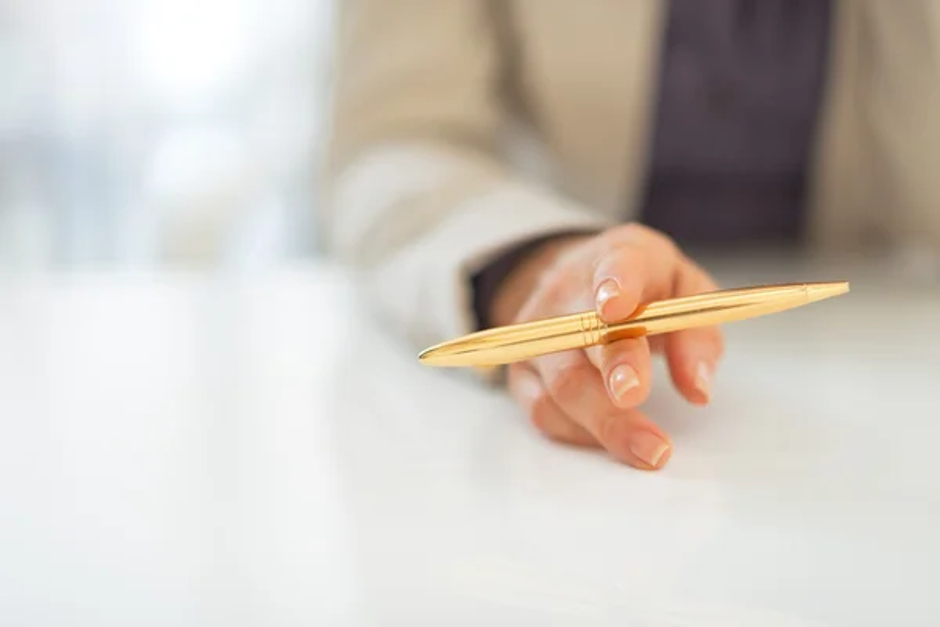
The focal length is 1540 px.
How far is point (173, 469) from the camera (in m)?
0.489
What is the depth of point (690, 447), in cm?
49.8
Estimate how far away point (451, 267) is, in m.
0.592
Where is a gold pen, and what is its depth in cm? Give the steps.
Pixel: (632, 326)
Endpoints: (419, 358), (848, 286)
Apparent size = √((848 - 419)² + (358 - 286)²) = 435 px
Actual size ≈ 13.4 cm
Depth = focal length × actual size / apparent size = 1540 × 13.4 / 435 = 47.4 cm
